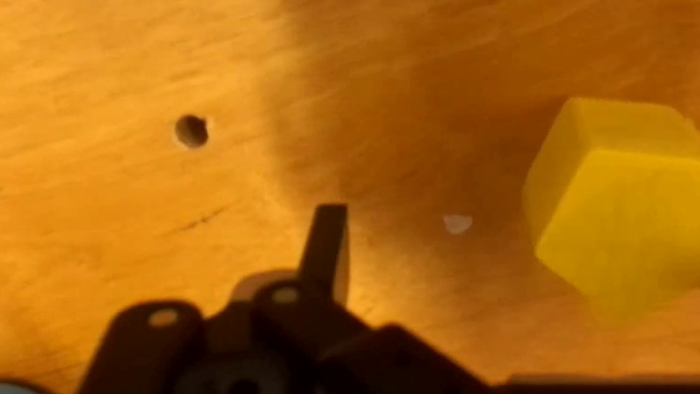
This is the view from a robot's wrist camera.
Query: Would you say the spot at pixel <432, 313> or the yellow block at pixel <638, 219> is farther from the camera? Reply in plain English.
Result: That would be the spot at pixel <432, 313>.
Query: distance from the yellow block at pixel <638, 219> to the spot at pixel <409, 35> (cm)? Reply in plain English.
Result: I'd say 7 centimetres.
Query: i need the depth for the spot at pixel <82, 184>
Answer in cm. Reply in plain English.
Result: I'd estimate 20 centimetres.
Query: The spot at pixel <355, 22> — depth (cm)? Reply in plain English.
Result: I'd estimate 16 centimetres.
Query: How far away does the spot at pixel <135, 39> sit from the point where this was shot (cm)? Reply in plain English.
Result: Roughly 18 centimetres.
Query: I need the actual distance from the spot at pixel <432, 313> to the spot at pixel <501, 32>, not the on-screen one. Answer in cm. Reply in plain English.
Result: The distance is about 8 centimetres.
